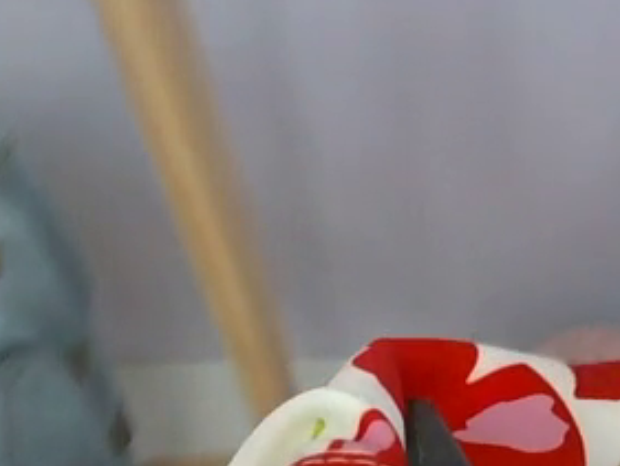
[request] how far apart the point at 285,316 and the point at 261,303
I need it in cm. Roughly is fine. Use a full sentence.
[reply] distance from the point at 285,316 to the point at 261,303 is roughly 37 centimetres
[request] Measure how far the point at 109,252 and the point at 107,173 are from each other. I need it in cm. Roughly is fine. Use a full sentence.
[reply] The vector from the point at 109,252 to the point at 107,173 has a length of 9 centimetres.
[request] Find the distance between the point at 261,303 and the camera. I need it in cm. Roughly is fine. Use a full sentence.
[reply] In camera coordinates, the point at 261,303 has a depth of 38 centimetres.
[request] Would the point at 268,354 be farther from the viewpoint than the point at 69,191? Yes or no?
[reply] No
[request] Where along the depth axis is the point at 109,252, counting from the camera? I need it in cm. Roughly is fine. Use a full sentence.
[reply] In this image, the depth of the point at 109,252 is roughly 71 centimetres.
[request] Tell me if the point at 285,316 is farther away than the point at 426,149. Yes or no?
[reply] Yes
